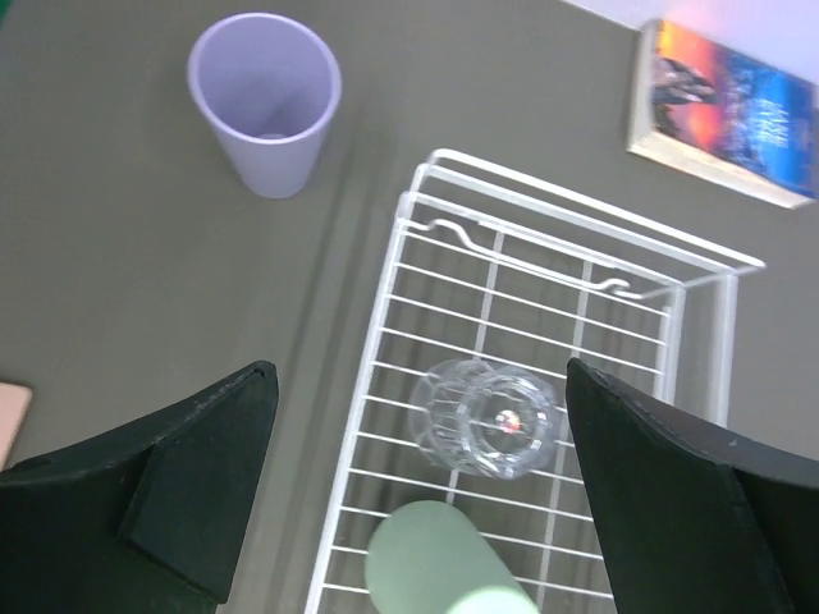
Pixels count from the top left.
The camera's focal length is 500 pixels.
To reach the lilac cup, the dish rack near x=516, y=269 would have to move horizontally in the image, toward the left.
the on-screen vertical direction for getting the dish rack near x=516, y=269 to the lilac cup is up
